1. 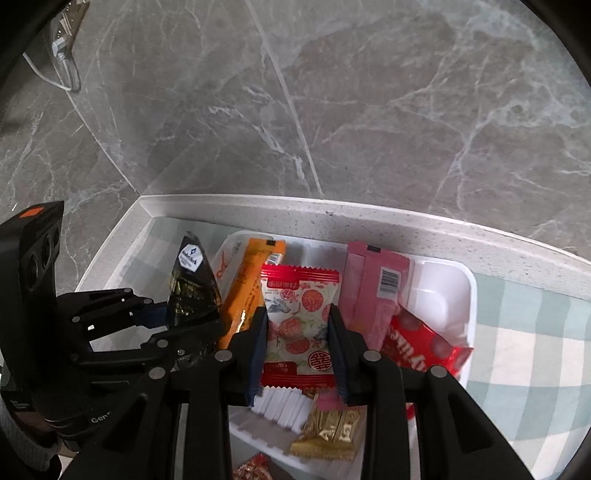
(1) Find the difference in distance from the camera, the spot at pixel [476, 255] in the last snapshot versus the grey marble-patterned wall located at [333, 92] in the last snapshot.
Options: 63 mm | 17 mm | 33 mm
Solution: 33 mm
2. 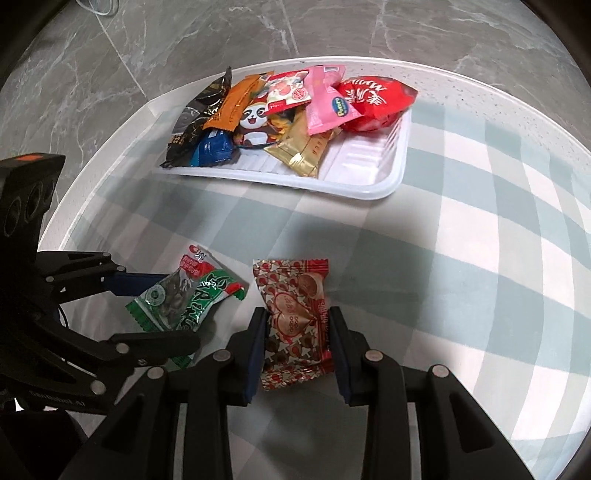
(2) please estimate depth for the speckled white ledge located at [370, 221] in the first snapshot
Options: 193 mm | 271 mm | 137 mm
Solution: 193 mm
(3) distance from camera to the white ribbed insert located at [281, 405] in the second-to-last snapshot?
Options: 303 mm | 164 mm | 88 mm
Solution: 164 mm
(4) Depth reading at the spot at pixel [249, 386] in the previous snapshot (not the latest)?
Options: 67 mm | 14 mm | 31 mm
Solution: 67 mm
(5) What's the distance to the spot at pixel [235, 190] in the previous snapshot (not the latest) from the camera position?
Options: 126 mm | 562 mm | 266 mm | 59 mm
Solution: 266 mm
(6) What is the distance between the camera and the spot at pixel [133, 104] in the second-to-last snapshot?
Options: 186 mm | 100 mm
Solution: 186 mm
